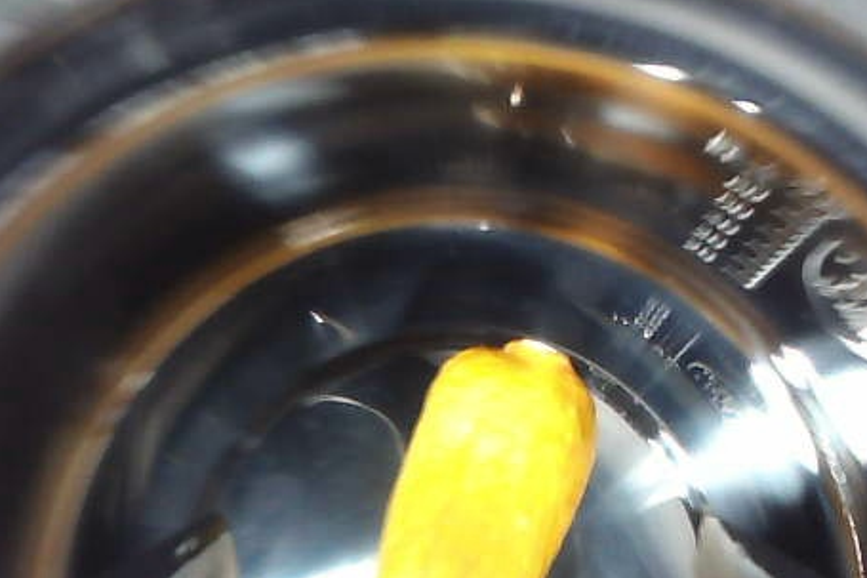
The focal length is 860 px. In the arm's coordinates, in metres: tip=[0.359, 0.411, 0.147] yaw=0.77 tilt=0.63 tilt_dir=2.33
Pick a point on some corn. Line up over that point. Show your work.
Corn: at (460, 575)
Where the gripper would land: (461, 546)
Gap right in the picture ≈ -0.001 m
Gap up in the picture ≈ -0.005 m
Picture right, in the arm's axes = (cos(yaw), sin(yaw)) = (cos(0.77), sin(0.77)) = (0.718, 0.696)
Picture up, in the arm's axes = (-sin(yaw), cos(yaw)) = (-0.696, 0.718)
Move = gap right × picture right + gap up × picture up = -0.001 × (0.718, 0.696) + (-0.005) × (-0.696, 0.718) = (0.003, -0.004) m
Goal = tip + move = (0.359, 0.411) + (0.003, -0.004) = (0.362, 0.407) m
Length of the move = √(0.003² + (-0.004)²) = 0.005 m
Already lined up (within 0.02 m)? 0.005 < 0.02, so yes
